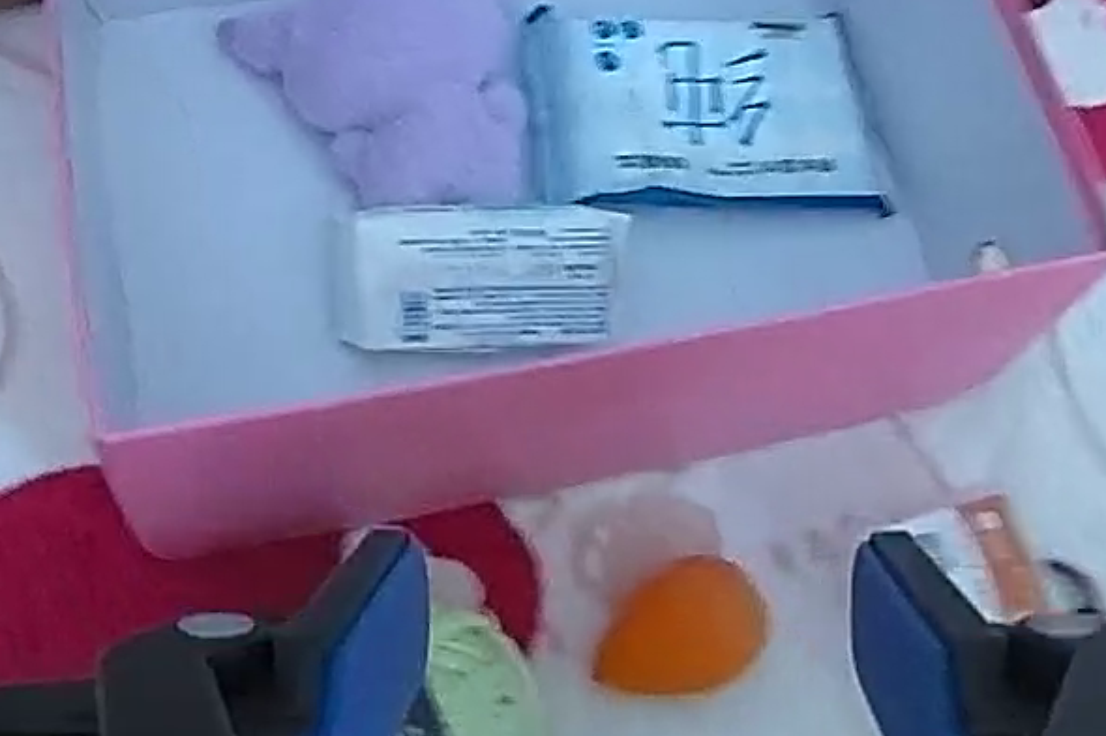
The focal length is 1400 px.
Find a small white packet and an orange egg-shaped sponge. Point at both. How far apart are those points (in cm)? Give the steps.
Small white packet: pixel (484, 281), depth ≈ 43.0 cm
Orange egg-shaped sponge: pixel (681, 622), depth ≈ 39.3 cm
Gap in the image plane ≈ 11.4 cm
Depth gap = 43.0 − 39.3 = 3.7 cm
Distance = √(gap in the image plane² + depth gap²) = √(11.4² + 3.7²) = 12.0 cm
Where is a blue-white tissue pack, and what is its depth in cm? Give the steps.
Position in the image: (709, 113)
Edges: (530, 106), (864, 110)
Size in pixels = √((864 − 530)² + (110 − 106)²) = 334 px
Actual size ≈ 12.2 cm
Distance from the camera = focal length × actual size ÷ size in pixels = 1400 × 12.2 ÷ 334 = 51.1 cm
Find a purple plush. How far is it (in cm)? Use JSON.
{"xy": [400, 75], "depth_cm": 45.0}
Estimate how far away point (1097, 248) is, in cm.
39.5
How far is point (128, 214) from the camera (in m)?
0.445
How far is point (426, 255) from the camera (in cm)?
42.6
